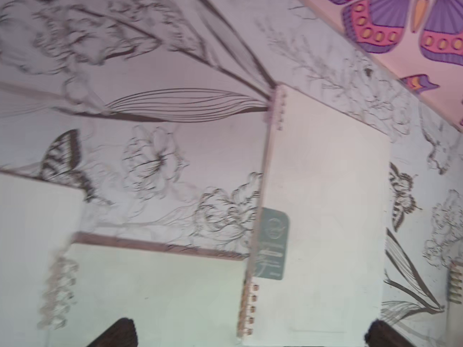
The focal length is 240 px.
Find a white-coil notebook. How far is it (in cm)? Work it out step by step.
Position in the image: (326, 160)
Edges: (305, 345), (341, 113)
Apparent size = √((341 - 305)² + (345 - 113)²) = 235 px
Physical size ≈ 26.4 cm
Distance = focal length · physical size / apparent size = 240 · 26.4 / 235 = 27.0 cm
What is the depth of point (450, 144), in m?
0.403
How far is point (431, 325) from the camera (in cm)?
34.2
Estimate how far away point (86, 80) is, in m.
0.205
